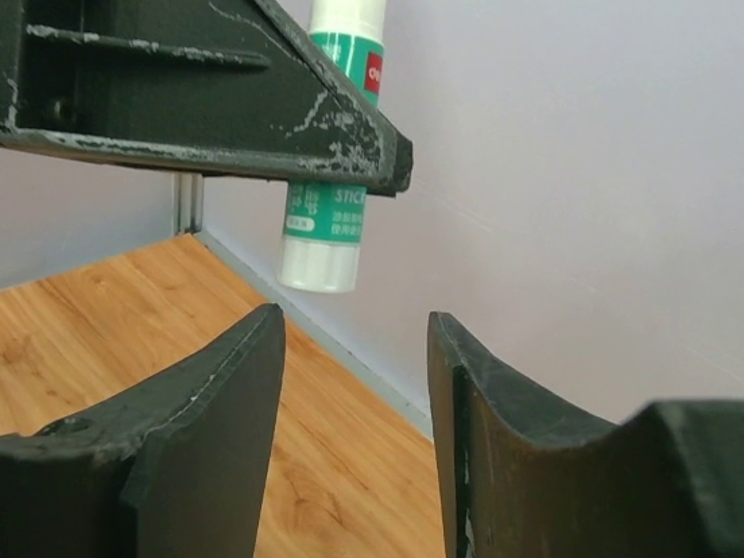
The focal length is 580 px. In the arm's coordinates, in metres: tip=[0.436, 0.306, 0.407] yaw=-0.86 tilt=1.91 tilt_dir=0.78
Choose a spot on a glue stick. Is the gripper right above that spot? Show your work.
Glue stick: at (348, 3)
Going straight down, the gripper lands at: (353, 319)
Gap right in the picture ≈ -0.015 m
Gap up in the picture ≈ 0.021 m
Picture right, in the arm's axes = (cos(yaw), sin(yaw)) = (cos(-0.86), sin(-0.86)) = (0.652, -0.758)
Picture up, in the arm's axes = (-sin(yaw), cos(yaw)) = (0.758, 0.652)
Move = gap right × picture right + gap up × picture up = -0.015 × (0.652, -0.758) + 0.021 × (0.758, 0.652) = (0.006, 0.025) m
Target = tip + move = (0.436, 0.306) + (0.006, 0.025) = (0.442, 0.331) m
Distance to move = √(0.006² + 0.025²) = 0.026 m
Lined up (within 0.02 m)? 0.026 ≥ 0.02, so no
